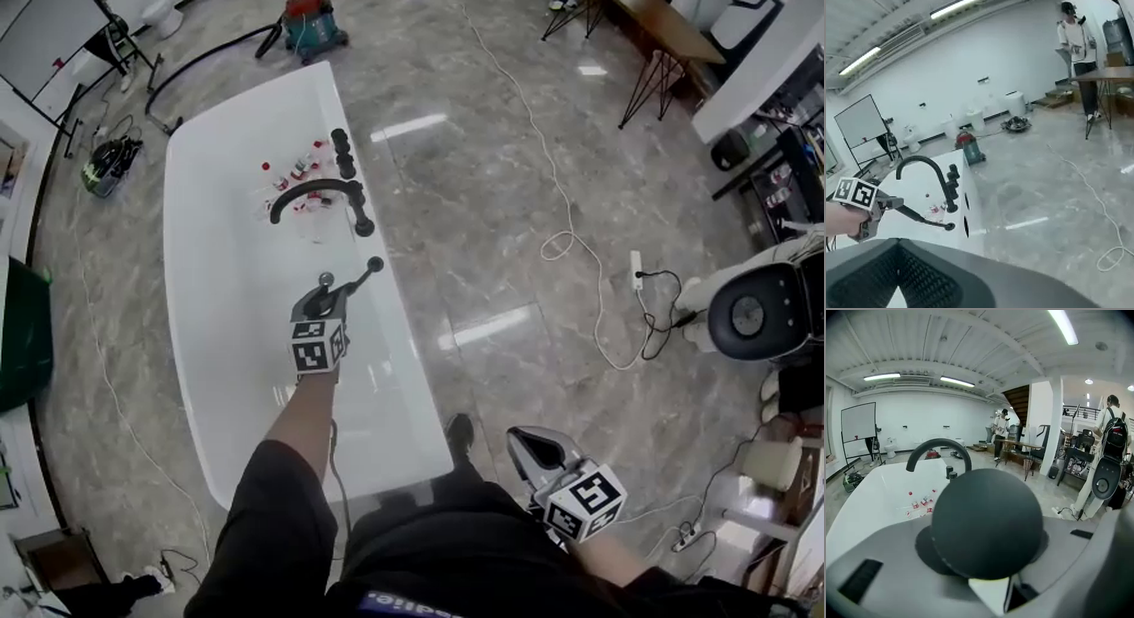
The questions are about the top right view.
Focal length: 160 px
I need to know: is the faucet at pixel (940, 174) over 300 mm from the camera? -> Yes
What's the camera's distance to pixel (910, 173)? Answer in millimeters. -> It's roughly 1436 mm from the lens.
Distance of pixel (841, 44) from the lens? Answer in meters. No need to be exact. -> The depth is 2.17 m.
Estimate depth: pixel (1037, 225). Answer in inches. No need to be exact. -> Roughly 51 in.
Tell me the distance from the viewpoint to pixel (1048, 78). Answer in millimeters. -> 4687 mm from the camera.
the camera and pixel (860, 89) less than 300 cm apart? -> No
